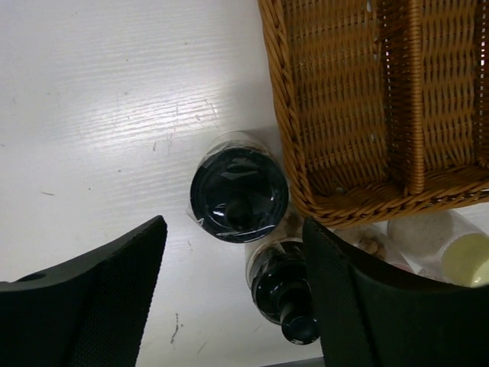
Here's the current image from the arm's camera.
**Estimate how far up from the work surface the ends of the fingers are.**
14.5 centimetres

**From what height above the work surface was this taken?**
28.5 centimetres

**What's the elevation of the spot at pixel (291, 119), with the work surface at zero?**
5.7 centimetres

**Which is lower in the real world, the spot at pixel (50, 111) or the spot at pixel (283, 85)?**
the spot at pixel (50, 111)

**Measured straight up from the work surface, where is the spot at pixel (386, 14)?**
1.9 centimetres

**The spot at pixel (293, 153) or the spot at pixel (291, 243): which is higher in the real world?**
the spot at pixel (291, 243)

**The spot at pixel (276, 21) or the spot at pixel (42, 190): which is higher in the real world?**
the spot at pixel (276, 21)

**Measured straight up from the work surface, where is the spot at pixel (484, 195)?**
6.0 centimetres

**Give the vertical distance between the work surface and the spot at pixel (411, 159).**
5.3 centimetres

